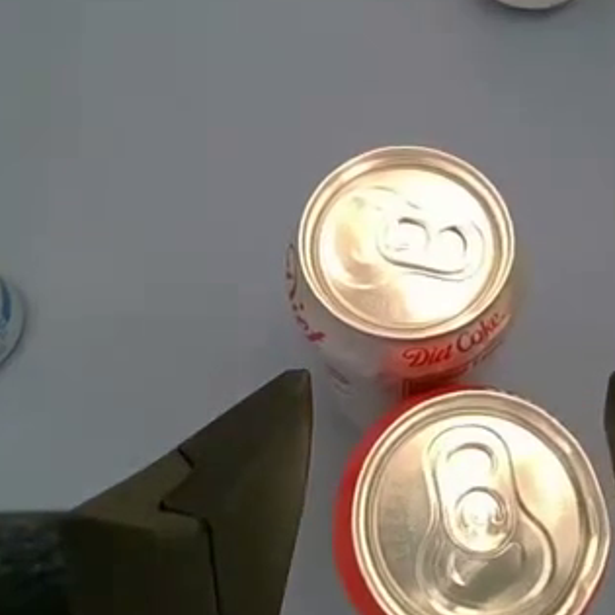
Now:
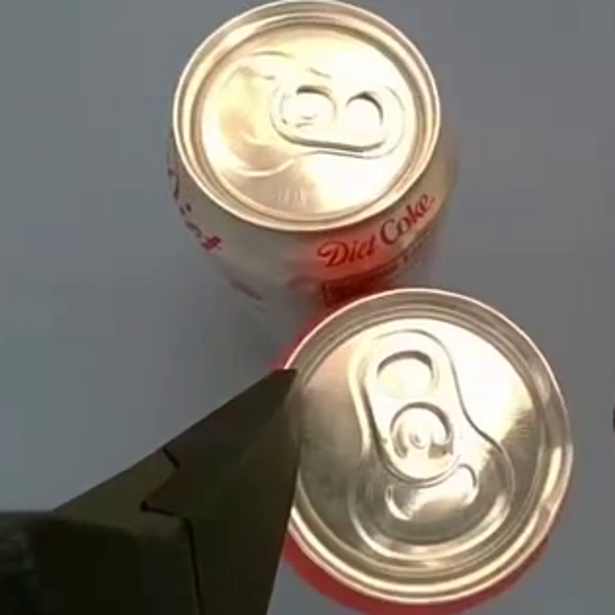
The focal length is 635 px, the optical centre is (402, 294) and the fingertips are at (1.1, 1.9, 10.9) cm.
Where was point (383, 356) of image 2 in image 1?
[452, 445]
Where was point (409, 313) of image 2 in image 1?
[476, 411]
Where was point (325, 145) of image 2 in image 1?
[417, 267]
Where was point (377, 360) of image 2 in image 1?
[447, 448]
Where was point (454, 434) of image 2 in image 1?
[508, 517]
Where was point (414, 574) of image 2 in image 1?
out of view
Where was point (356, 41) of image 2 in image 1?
[449, 182]
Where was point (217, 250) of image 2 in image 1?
[320, 343]
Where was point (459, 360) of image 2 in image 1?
[516, 455]
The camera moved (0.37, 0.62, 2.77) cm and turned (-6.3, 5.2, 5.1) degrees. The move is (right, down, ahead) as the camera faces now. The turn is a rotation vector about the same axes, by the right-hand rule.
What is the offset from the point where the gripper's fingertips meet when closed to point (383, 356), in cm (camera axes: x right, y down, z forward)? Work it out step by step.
In image 1: (452, 445)
Lens distortion: small
Corrected for the turn = (452, 445) rotated by (6.3, -5.2, -5.1) degrees = (404, 370)
Disparity in x = 404 - 383 = 21 px
Pixels from centre = 404 - 402 = 2 px
Depth = (focal length × move right - pixels from centre × move ahead) / disparity = (635 × 0.37 - 2 × 2.77) / 21 = (234.95 - 5.54) / 21 = 229.41 / 21 = 10.9 cm
Right of the camera = (x - centre x) × depth / focal length = (383 - 402) × 10.9 / 635 = -0.3 cm
Down from the camera = (y - centre y) × depth / focal length = (356 - 294) × 10.9 / 635 = 1.1 cm
Offset = (right, down, depth) - fingertips = (-0.3, 1.1, 10.9) - (1.1, 1.9, 10.9) = (-1.4, -0.8, 0.0) cm
Between the fingers? yes
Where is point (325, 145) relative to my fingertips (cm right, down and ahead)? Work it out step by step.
In image 1: (417, 267)
Lens distortion: small
Corrected for the turn = (417, 267) rotated by (6.3, -5.2, -5.1) degrees = (354, 198)
Disparity in y = 198 - 145 = 53 px
Pixels from centre = 198 - 294 = -96 px
Depth = (focal length × move down - pixels from centre × move ahead) / disparity = (635 × 0.62 - (-96) × 2.77) / 53 = (393.7 - (-265.92)) / 53 = 659.62 / 53 = 12.4 cm
Right of the camera = (x - centre x) × depth / focal length = (325 - 402) × 12.4 / 635 = -1.5 cm
Down from the camera = (y - centre y) × depth / focal length = (145 - 294) × 12.4 / 635 = -2.9 cm
Offset = (right, down, depth) - fingertips = (-1.5, -2.9, 12.4) - (1.1, 1.9, 10.9) = (-2.6, -4.8, 1.5) cm
Between the fingers? no
